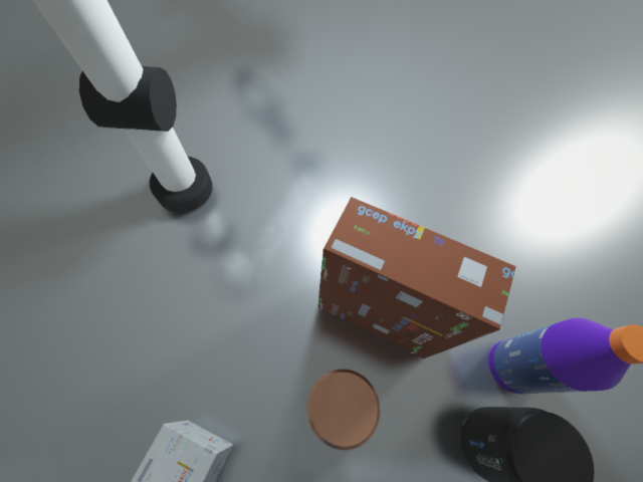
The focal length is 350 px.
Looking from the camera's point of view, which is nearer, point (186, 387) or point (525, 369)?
point (525, 369)

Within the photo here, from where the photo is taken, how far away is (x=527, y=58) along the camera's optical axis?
717 millimetres

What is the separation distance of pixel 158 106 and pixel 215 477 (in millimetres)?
412

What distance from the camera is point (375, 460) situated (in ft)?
1.338

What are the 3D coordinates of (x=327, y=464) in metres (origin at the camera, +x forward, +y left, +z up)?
(0.405, -0.006, -0.261)

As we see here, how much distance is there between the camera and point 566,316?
1.602 feet

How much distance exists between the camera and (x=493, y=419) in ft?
1.193

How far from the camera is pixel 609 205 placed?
0.570m

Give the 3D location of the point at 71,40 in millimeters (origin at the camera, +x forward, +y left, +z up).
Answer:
(298, 215, 172)

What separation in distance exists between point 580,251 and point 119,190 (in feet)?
2.386

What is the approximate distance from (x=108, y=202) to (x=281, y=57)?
0.427 meters

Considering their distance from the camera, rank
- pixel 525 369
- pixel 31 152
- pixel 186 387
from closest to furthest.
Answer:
pixel 525 369 → pixel 186 387 → pixel 31 152

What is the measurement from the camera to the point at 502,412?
0.363 metres

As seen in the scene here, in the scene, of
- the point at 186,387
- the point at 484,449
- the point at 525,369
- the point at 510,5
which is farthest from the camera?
the point at 510,5

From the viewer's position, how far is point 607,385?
316 mm

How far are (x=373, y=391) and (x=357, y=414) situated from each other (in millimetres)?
32

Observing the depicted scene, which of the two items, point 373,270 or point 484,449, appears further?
point 484,449

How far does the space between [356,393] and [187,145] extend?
1.563 ft

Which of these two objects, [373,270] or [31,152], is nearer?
[373,270]

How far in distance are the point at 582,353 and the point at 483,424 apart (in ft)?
0.421

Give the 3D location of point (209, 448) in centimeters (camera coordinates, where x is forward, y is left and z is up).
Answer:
(34.3, 11.1, -20.5)

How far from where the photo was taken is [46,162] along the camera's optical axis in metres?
0.572

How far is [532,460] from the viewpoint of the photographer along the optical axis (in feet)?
1.023
